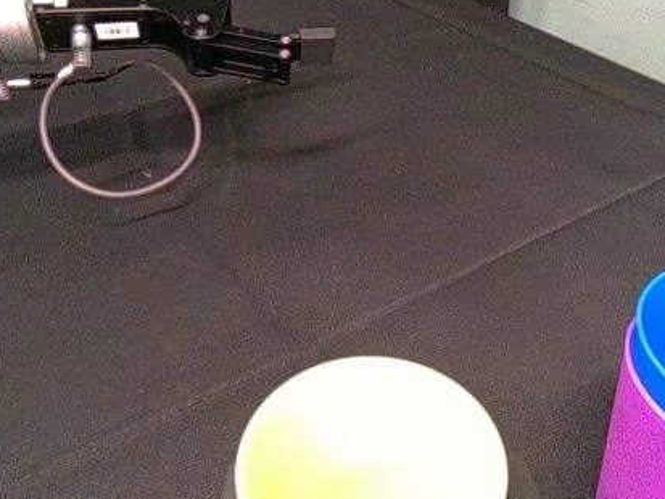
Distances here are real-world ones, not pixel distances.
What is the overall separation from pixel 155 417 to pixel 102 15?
200mm

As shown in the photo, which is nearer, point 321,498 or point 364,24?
point 321,498

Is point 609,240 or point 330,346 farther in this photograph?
point 609,240

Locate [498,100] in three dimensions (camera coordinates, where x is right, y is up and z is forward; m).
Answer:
(0.118, 0.106, 0.458)

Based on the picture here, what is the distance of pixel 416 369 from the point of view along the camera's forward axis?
0.166 m

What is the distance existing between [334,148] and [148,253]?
14.2 centimetres

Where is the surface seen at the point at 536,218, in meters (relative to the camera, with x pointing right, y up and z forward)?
(0.113, 0.017, 0.351)

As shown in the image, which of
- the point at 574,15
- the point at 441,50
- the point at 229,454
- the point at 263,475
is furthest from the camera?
the point at 574,15

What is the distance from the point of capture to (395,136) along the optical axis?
42.7 centimetres

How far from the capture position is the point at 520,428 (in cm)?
24.6

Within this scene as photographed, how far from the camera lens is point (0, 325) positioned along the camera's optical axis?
0.306 meters

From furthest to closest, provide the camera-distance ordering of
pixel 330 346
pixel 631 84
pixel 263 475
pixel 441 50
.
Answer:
pixel 441 50 → pixel 631 84 → pixel 330 346 → pixel 263 475

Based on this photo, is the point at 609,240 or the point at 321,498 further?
the point at 609,240

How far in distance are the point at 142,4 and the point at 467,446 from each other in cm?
27.0

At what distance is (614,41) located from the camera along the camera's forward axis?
2.662 feet

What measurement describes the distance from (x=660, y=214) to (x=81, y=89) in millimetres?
421

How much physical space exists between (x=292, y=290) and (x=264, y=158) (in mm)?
128

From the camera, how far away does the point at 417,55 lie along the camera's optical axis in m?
0.523

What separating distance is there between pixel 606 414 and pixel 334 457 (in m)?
0.133

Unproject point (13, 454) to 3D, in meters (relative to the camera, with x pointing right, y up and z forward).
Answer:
(-0.128, -0.082, 0.248)

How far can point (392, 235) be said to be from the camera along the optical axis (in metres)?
0.346

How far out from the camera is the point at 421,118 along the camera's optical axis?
0.443 m

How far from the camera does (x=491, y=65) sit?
19.79 inches
